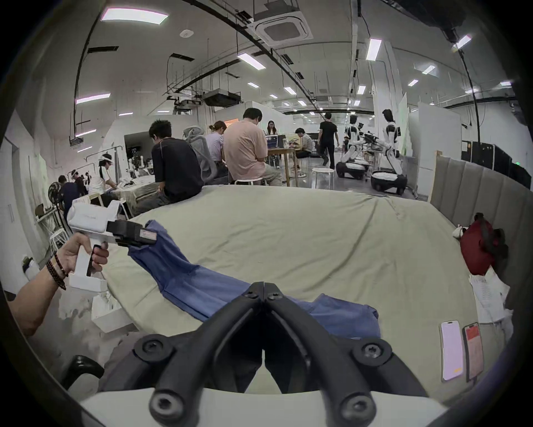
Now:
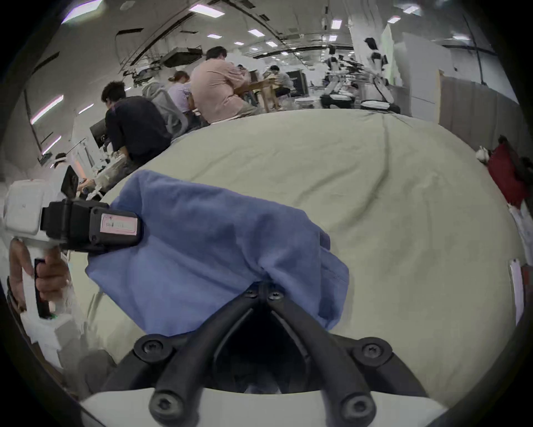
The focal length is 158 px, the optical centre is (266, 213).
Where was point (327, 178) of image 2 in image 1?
[306, 262]
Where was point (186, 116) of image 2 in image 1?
[216, 165]
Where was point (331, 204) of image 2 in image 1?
[303, 278]
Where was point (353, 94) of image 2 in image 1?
[368, 162]
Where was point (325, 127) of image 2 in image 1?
[322, 216]
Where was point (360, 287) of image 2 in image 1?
hidden
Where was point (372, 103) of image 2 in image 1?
[382, 175]
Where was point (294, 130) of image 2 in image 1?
[299, 216]
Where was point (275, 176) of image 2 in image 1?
[278, 255]
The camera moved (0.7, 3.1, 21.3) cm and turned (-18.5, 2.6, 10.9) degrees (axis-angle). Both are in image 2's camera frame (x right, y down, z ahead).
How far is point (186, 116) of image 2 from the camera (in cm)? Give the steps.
Match in image 1: (216, 165)
Lens distortion: too large to triangulate
Depth by eye ≈ 140.2 cm
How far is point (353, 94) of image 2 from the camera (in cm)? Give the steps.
Match in image 1: (368, 162)
Lens distortion: too large to triangulate
Depth by eye ≈ 251.2 cm
